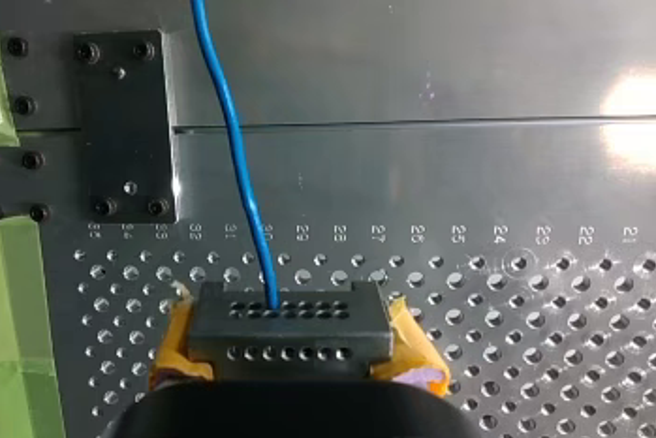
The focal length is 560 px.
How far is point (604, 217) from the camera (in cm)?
27.6
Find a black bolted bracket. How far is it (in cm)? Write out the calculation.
Pixel: (119, 70)
Edges: (117, 33), (133, 222)
Span in the image = √((133 - 117)² + (222 - 33)²) = 190 px
Physical span ≈ 9.8 cm
Distance from the camera = focal length × physical span / span in the image = 560 × 9.8 / 190 = 28.9 cm
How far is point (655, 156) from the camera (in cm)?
26.5
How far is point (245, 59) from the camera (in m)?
0.286
